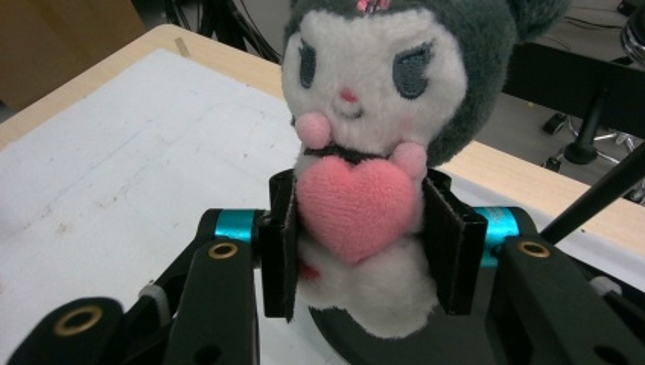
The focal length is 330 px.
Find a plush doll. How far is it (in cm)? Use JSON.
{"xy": [394, 63], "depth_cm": 7.4}
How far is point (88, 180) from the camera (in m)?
0.368
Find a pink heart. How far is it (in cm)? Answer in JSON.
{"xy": [356, 201], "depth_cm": 7.9}
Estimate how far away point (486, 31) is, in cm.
7.1
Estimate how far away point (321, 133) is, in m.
0.083
